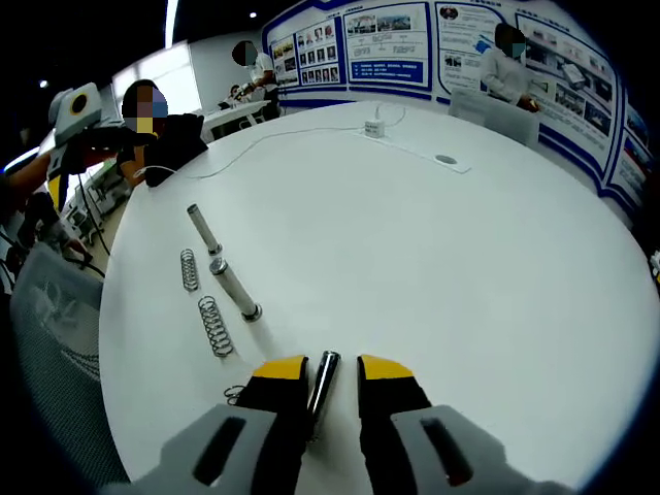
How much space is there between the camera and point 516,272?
0.15 m

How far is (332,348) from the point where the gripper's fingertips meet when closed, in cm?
0.9

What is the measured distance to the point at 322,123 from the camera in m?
0.55

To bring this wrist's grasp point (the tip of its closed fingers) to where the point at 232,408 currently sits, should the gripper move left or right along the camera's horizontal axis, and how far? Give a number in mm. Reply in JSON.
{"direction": "left", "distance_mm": 39}

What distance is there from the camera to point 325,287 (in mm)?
167

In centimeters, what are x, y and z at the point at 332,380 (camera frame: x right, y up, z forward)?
(-0.1, -7.5, 11.7)

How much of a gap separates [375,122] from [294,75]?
3.78 metres

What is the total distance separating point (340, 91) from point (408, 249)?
3.12 metres

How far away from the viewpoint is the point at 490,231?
0.641 ft

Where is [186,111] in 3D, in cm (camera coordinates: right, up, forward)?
(-284.3, 277.2, 277.4)

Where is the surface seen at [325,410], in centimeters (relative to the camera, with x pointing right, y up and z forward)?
(-0.5, -9.1, 10.4)

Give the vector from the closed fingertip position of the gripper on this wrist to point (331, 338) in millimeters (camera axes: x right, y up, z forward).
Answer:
(-5, 6, 12)

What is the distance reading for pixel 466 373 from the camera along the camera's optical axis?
0.11 meters

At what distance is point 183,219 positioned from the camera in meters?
0.27

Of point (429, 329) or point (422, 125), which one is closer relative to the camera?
point (429, 329)

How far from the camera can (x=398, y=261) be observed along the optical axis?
179mm

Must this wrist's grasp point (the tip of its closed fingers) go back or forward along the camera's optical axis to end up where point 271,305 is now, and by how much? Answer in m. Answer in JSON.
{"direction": "forward", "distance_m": 0.034}

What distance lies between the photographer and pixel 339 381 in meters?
0.12

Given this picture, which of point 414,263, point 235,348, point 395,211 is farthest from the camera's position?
point 395,211

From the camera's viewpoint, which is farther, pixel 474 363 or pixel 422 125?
pixel 422 125

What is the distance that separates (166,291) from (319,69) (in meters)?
3.50

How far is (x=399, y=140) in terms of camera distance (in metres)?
0.40

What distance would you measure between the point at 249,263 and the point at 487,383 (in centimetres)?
21.7

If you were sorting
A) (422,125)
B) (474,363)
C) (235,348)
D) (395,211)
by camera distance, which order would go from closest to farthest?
(474,363) < (235,348) < (395,211) < (422,125)

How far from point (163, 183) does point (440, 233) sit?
24.39 inches

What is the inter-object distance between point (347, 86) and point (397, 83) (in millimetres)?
818
